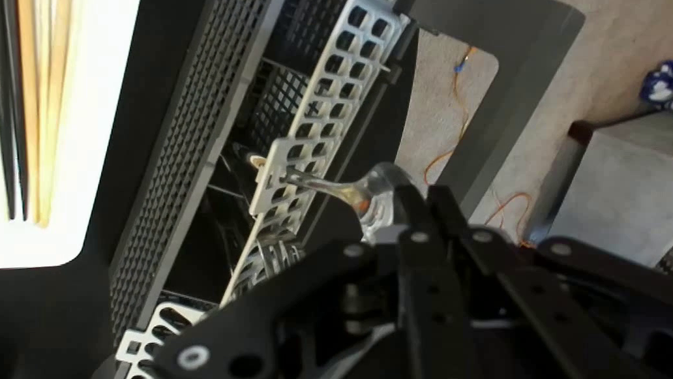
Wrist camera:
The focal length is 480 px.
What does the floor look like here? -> It's a plain beige or tan floor.
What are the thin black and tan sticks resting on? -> a white tray
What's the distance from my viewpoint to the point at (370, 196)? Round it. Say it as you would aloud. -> Nineteen centimetres
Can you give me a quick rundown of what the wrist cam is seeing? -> A black gripper is at the bottom of the frame, with a shiny, see-through-looking item at its tip, over a rack with white perforated edges. A white tray holding thin sticks is at the upper left. On the right there's a dark frame with an opening, a beige floor with orange wire on it, and a grey boxy object.
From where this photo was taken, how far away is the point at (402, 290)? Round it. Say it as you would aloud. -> Ten centimetres
